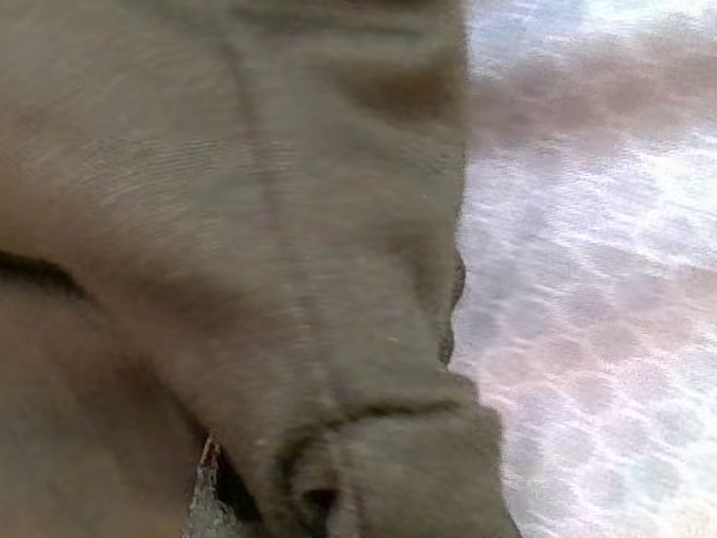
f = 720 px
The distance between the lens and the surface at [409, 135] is 112 mm.
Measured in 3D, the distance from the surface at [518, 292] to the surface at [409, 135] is 47 mm.
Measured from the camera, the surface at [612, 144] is 140 mm away.
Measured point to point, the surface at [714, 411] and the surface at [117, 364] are 113 mm apart.
